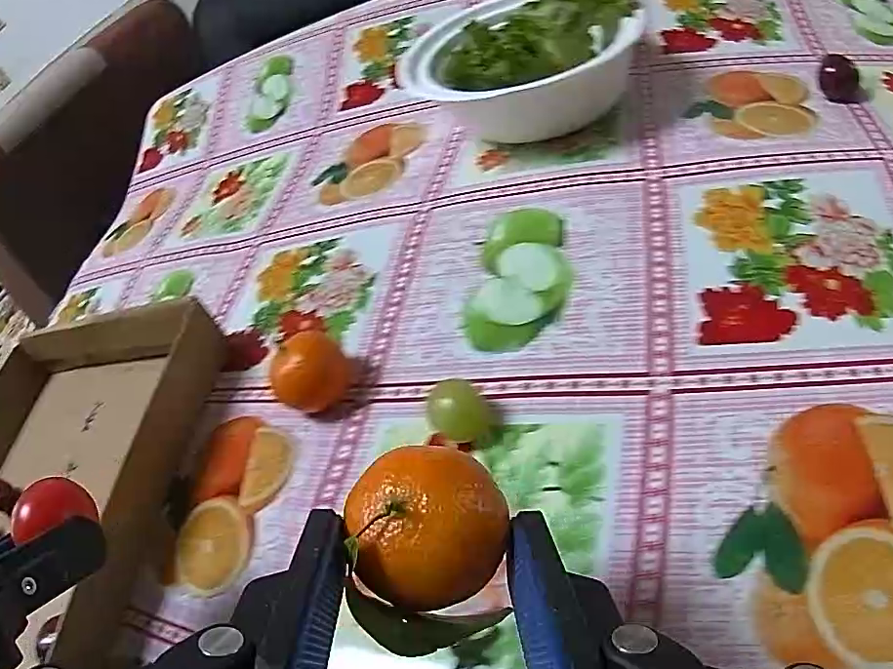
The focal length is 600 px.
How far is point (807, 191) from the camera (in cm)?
22.1
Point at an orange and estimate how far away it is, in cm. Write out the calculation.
Location: (425, 513)
Edges: (412, 445), (446, 605)
Size in the image = √((446 - 412)² + (605 - 445)²) = 164 px
Actual size ≈ 3.3 cm
Distance from the camera = focal length × actual size / size in the image = 600 × 3.3 / 164 = 12.1 cm
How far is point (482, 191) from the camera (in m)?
0.31
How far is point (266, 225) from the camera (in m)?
0.39
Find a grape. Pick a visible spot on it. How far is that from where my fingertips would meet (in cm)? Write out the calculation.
Where the fingertips would meet: at (427, 538), depth ≈ 12.9 cm
Grape: at (457, 412), depth ≈ 21.3 cm
Forward = object depth - fingertip depth = 21.3 - 12.9 = 8.4 cm
Right of the fingertips ≈ 1.1 cm
Down from the fingertips ≈ -2.3 cm
Straight-line distance = √(forward² + right² + down²) = √(8.4² + 1.1² + (-2.3)²) = 8.8 cm
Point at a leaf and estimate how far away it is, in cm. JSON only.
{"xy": [403, 632], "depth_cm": 11.8}
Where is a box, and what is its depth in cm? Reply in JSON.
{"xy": [100, 403], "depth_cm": 33.3}
